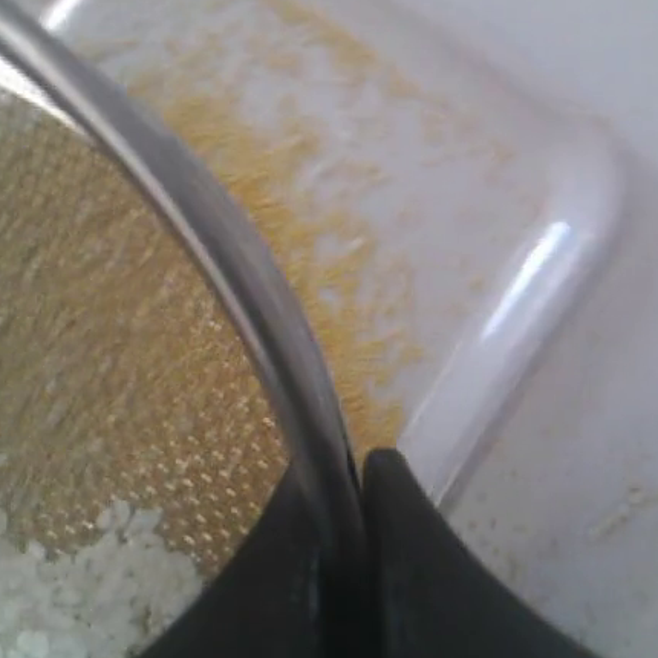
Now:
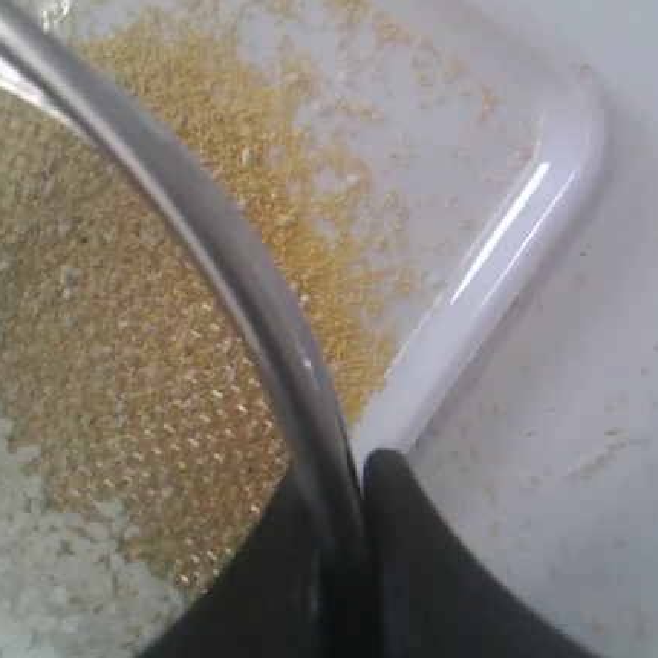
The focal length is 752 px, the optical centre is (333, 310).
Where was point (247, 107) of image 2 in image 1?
[247, 172]
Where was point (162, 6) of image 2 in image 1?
[154, 69]
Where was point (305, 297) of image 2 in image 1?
hidden
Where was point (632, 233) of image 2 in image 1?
[648, 287]
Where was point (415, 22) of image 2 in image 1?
[419, 79]
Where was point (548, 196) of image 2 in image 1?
[562, 253]
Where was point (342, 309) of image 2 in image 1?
[348, 381]
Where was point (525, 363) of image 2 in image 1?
[543, 423]
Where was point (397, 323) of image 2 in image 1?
[410, 388]
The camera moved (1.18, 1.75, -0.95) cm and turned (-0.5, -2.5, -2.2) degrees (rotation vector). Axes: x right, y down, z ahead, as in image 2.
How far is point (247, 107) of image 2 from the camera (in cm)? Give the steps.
Same point in image 1: (247, 172)
Lens distortion: small
With the camera's turn undone = (247, 172) rotated by (0.5, 2.5, 2.2) degrees = (285, 163)
Parallax in y = 163 - 107 = 56 px
Pixels from centre = 163 - 310 = -147 px
Depth = (focal length × move down - pixels from centre × move ahead) / parallax = (752 × 1.75 - (-147) × (-0.95)) / 56 = (1316 - 139.65) / 56 = 1176.35 / 56 = 21.0 cm
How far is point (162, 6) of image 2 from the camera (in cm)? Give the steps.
Same point in image 1: (154, 69)
Lens distortion: small
With the camera's turn undone = (154, 69) rotated by (0.5, 2.5, 2.2) degrees = (197, 58)
Parallax in y = 58 - 6 = 52 px
Pixels from centre = 58 - 310 = -252 px
Depth = (focal length × move down - pixels from centre × move ahead) / parallax = (752 × 1.75 - (-252) × (-0.95)) / 52 = (1316 - 239.4) / 52 = 1076.6 / 52 = 20.7 cm
